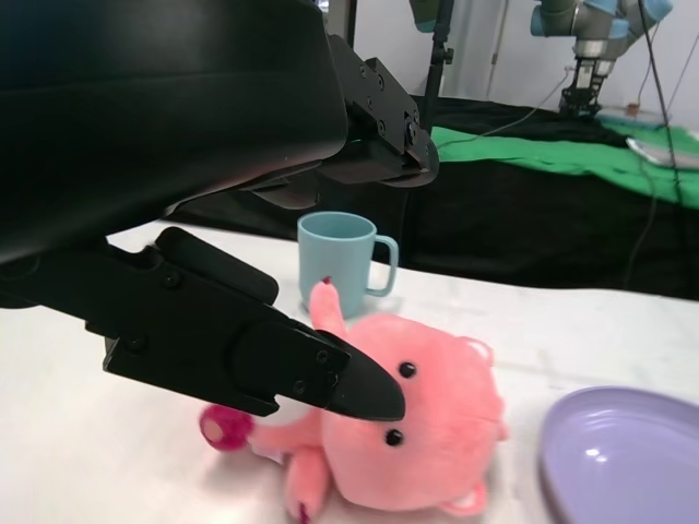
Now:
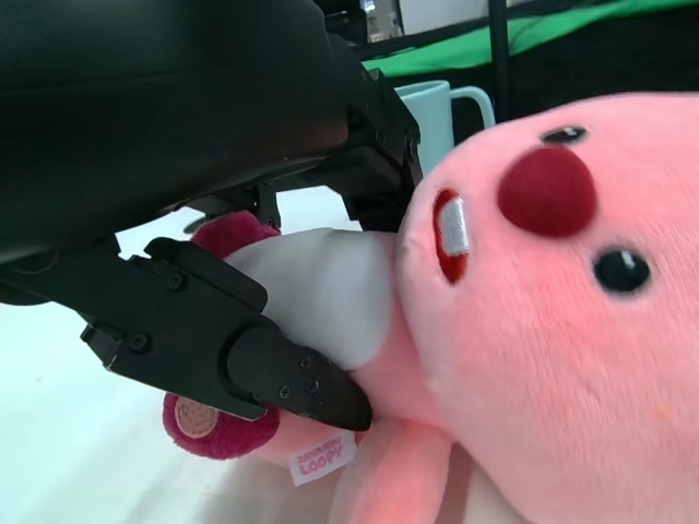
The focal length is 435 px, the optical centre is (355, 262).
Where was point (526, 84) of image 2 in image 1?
[430, 189]
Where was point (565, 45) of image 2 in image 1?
[462, 171]
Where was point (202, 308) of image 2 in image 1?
on the gripper
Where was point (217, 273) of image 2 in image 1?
on the gripper
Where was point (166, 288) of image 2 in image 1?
on the gripper
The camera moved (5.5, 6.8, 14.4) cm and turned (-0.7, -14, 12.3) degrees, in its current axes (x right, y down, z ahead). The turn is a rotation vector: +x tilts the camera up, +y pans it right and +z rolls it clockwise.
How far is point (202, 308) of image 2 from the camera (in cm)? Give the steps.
In image 1: it moves with the camera, so can't triangulate
Depth by eye ≈ 9.0 cm
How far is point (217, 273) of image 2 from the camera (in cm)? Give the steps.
In image 1: it moves with the camera, so can't triangulate
Depth by eye ≈ 9.7 cm
